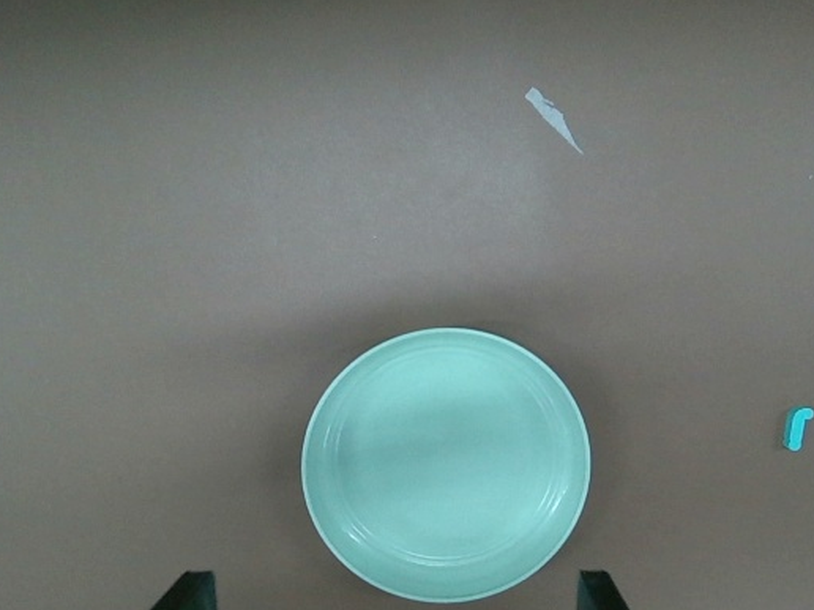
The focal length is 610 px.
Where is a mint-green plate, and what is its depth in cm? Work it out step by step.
Position in the image: (448, 448)
Opposite edges: (303, 464), (589, 464)
Size in pixels = 589 - 303 = 286 px
Actual size ≈ 19.6 cm
Depth = focal length × actual size / size in pixels = 610 × 19.6 / 286 = 41.8 cm
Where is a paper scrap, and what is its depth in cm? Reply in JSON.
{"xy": [535, 98], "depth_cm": 40.3}
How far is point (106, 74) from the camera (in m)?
0.392
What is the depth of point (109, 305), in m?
0.418
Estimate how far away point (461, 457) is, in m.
0.440
